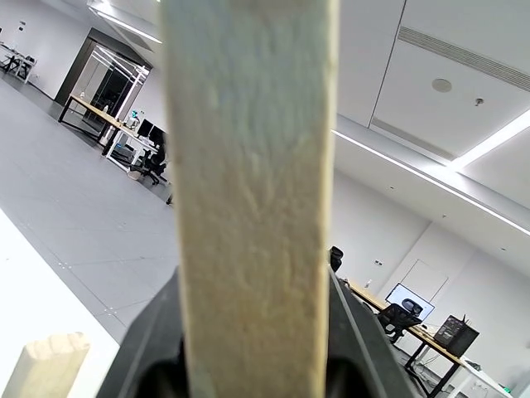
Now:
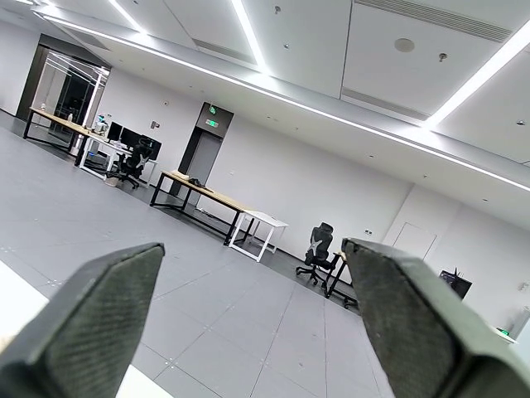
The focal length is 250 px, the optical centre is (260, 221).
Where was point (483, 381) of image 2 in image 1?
on the gripper
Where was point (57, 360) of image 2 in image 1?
on the gripper
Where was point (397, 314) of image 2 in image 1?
on the gripper
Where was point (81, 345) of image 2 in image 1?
on the gripper
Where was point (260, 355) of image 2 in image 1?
hidden
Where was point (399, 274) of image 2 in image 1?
on the gripper
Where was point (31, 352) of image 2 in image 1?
out of view
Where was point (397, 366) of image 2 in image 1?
on the gripper
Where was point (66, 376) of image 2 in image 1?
on the gripper
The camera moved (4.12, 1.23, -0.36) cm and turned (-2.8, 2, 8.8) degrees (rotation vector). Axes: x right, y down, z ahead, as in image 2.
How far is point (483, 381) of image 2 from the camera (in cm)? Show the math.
Same point in image 1: it moves with the camera, so can't triangulate
Depth ≈ 4.8 cm
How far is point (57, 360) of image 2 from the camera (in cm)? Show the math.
Same point in image 1: it moves with the camera, so can't triangulate
Depth ≈ 4.9 cm
